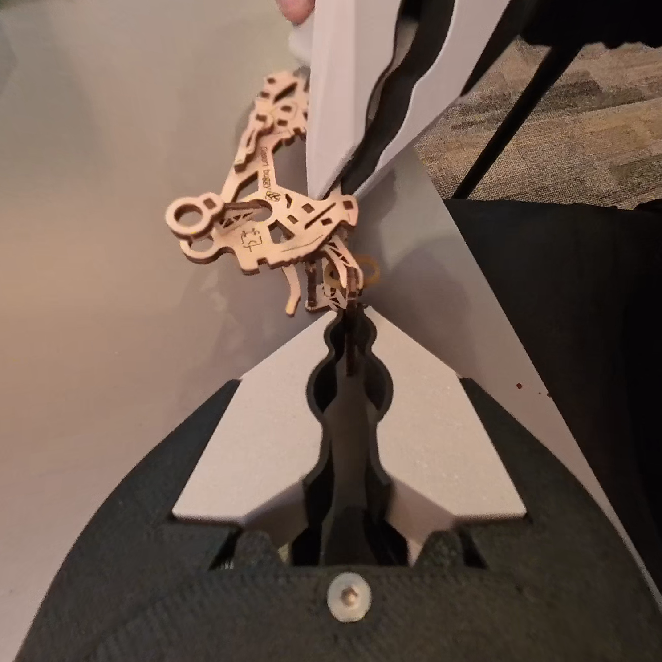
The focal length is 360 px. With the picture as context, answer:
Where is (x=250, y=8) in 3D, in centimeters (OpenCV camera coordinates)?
(-4.6, -18.9, 22.5)

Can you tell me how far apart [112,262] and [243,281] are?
0.175 feet

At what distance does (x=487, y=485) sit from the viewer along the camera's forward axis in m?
0.07

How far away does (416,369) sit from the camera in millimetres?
97

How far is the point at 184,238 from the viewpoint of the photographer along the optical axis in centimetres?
11.7

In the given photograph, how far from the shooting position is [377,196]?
0.635 ft

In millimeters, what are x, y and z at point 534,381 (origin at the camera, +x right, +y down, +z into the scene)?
(101, 25, 169)

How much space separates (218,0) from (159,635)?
29.3 cm

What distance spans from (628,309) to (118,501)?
255mm

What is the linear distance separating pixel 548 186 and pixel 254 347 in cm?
139.1

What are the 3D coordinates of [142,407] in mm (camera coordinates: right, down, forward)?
(-71, 30, 140)

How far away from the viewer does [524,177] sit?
119.4 centimetres

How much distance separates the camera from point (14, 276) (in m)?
0.15

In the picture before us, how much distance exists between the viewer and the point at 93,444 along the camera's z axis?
0.438ft

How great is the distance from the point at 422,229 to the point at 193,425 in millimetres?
155

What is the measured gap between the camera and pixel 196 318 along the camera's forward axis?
15.6cm

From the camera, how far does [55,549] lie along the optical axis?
121mm

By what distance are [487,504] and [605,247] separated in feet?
0.81
